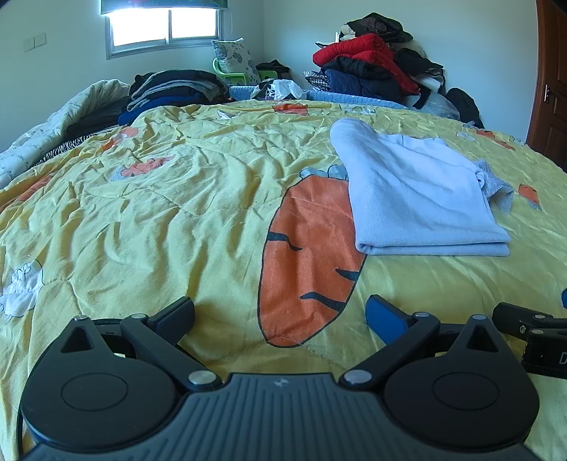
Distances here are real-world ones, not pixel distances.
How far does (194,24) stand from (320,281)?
256.4 cm

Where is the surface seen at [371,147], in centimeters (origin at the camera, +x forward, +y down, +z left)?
(27.8, -10.0, -10.4)

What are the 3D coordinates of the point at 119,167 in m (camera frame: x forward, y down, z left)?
(0.321, -0.098, 0.231)

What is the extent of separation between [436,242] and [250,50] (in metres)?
2.854

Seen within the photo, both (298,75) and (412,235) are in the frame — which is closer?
(412,235)

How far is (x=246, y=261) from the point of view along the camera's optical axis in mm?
176

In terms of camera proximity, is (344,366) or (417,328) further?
(344,366)

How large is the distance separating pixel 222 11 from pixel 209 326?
277.6cm

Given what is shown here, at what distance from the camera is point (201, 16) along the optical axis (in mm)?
1698

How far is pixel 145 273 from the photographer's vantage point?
165mm

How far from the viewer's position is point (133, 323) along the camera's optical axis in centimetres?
8.0

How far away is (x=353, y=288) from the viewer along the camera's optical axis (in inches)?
6.30

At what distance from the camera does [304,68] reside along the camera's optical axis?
2.206m

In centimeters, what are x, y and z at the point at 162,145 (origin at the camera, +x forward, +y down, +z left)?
(38.6, -14.7, 19.4)

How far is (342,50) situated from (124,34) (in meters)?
1.614

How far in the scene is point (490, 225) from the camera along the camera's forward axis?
18.3cm

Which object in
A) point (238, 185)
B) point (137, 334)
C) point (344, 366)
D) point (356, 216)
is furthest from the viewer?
point (238, 185)

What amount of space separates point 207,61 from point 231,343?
8.327 feet

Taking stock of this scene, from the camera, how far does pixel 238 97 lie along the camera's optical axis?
1.014m

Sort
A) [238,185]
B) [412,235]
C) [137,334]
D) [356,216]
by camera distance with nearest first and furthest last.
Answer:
1. [137,334]
2. [412,235]
3. [356,216]
4. [238,185]

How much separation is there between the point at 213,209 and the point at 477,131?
2.584 feet

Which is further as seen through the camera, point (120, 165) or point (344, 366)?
point (120, 165)

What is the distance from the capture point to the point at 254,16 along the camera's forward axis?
206.1 cm
